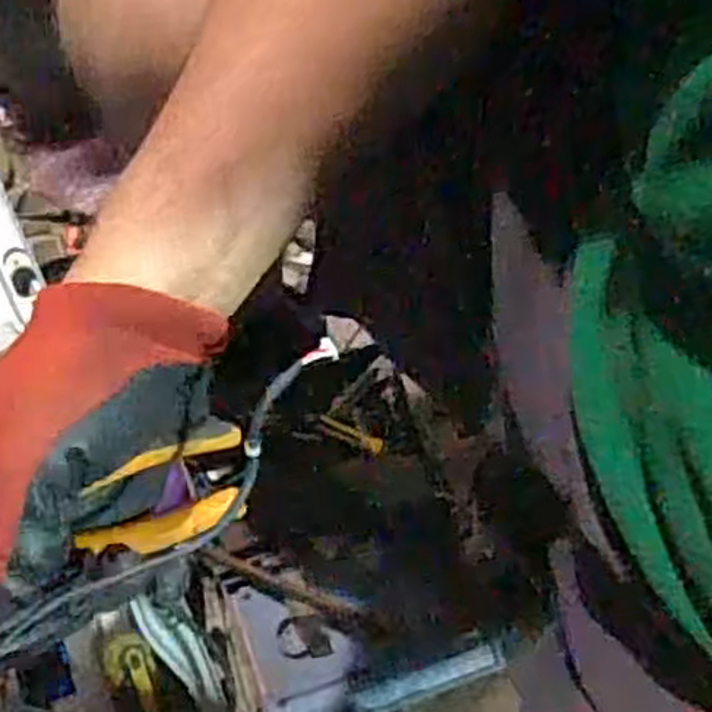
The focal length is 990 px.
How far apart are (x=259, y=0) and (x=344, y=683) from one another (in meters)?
0.61

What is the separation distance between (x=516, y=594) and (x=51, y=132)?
61.5 cm

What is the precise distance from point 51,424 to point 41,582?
5.5 cm

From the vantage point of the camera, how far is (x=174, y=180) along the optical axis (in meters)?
0.35

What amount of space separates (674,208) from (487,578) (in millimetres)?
563

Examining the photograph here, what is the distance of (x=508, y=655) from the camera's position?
2.781 feet

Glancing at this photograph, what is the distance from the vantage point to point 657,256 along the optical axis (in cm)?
36.0

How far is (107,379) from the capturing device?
1.062 ft

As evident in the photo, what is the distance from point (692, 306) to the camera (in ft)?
1.17

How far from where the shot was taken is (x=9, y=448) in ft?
1.02

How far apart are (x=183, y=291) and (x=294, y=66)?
9.3 cm

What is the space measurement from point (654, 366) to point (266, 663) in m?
0.53

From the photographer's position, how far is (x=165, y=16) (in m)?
0.42

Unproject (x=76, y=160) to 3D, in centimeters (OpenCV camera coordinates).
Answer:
(-26.0, -18.2, 90.5)

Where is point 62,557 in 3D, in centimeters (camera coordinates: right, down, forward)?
(-9.9, 6.8, 32.3)

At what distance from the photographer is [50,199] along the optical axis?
909mm

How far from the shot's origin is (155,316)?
34.6 centimetres

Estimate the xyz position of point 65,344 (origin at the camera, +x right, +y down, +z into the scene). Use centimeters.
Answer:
(-9.7, -0.4, 32.1)
